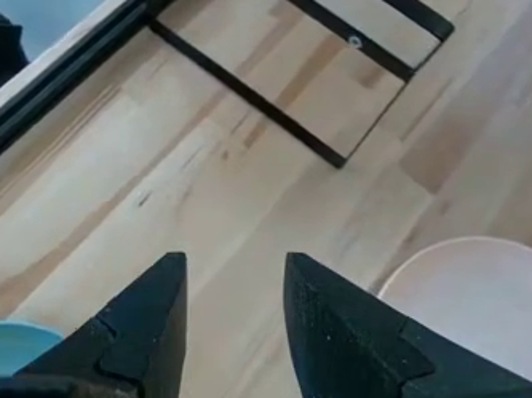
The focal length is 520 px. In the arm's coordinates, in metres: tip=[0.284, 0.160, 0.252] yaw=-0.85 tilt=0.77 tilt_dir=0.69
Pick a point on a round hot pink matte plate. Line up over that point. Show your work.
Round hot pink matte plate: pixel (484, 288)
Spot straight below the gripper: (200, 375)
Error right in the picture ≈ 0.210 m
Error up in the picture ≈ 0.060 m
Picture right, in the arm's axes = (cos(yaw), sin(yaw)) = (cos(-0.85), sin(-0.85)) = (0.660, -0.751)
Picture up, in the arm's axes = (-sin(yaw), cos(yaw)) = (0.751, 0.660)
Move = error right × picture right + error up × picture up = 0.210 × (0.660, -0.751) + 0.060 × (0.751, 0.660) = (0.184, -0.118) m
New position = tip + move = (0.284, 0.160) + (0.184, -0.118) = (0.468, 0.042) m
Length of the move = √(0.184² + (-0.118)²) = 0.219 m
Lined up already (within 0.02 m)? 0.219 ≥ 0.02, so no
